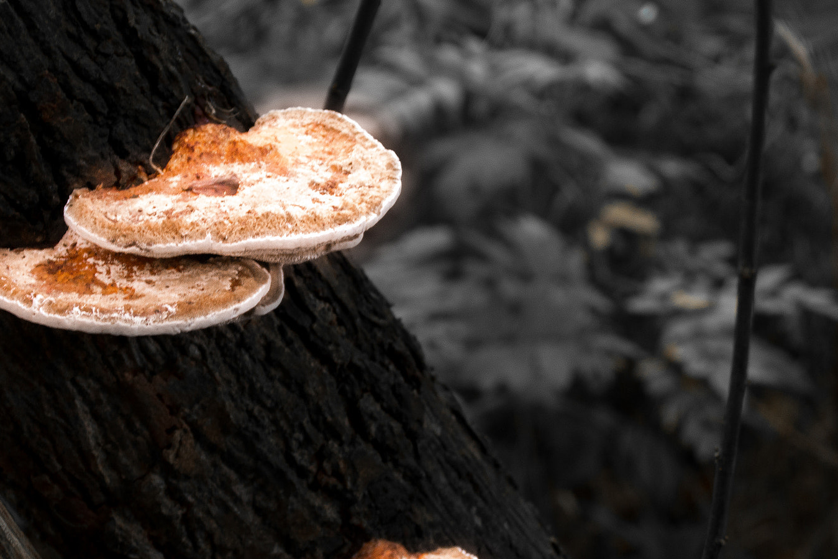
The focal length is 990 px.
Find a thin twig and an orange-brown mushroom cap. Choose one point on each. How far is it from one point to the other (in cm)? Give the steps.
Thin twig: pixel (164, 133), depth ≈ 39.4 cm
Orange-brown mushroom cap: pixel (251, 192), depth ≈ 36.0 cm
Offset across the image ≈ 4.8 cm
Depth offset = 39.4 - 36.0 = 3.4 cm
Straight-line distance = sqrt(offset across the image^2 + depth offset^2) = sqrt(4.8^2 + 3.4^2) = 5.9 cm
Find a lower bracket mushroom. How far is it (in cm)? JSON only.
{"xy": [115, 288], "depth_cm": 34.9}
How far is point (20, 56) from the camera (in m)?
0.371
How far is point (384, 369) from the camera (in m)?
0.455
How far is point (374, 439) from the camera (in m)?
0.450
